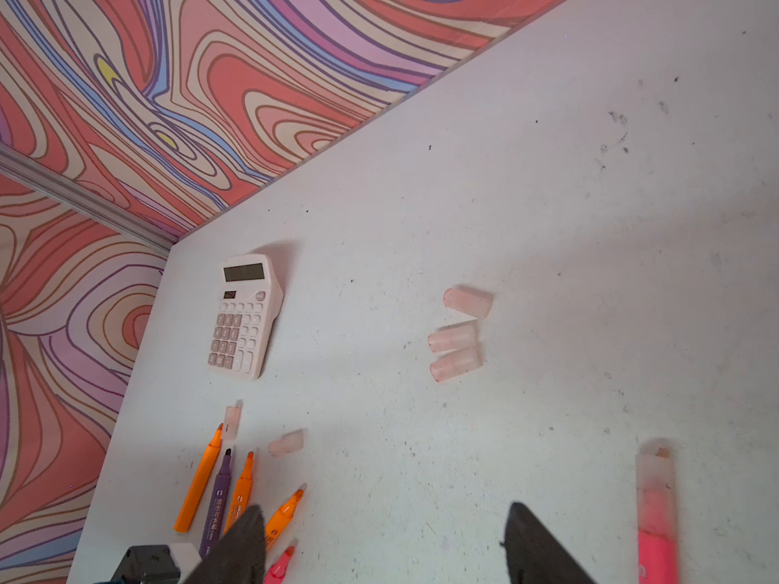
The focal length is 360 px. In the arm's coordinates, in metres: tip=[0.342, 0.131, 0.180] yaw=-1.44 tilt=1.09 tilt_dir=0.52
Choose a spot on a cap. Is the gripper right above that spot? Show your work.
Cap: pixel (456, 334)
Going straight down, the gripper lands at: (541, 522)
Gap right in the image ≈ -0.034 m
Gap up in the image ≈ 0.122 m
Image right, in the arm's axes = (cos(yaw), sin(yaw)) = (cos(-1.44), sin(-1.44)) = (0.130, -0.991)
Image up, in the arm's axes = (-sin(yaw), cos(yaw)) = (0.991, 0.130)
Move = gap right · image right + gap up · image up = -0.034 · (0.130, -0.991) + 0.122 · (0.991, 0.130) = (0.116, 0.050) m
Target = tip + move = (0.342, 0.131) + (0.116, 0.050) = (0.458, 0.181) m
Length of the move = √(0.116² + 0.050²) = 0.126 m
Lined up (within 0.02 m)? 0.126 ≥ 0.02, so no
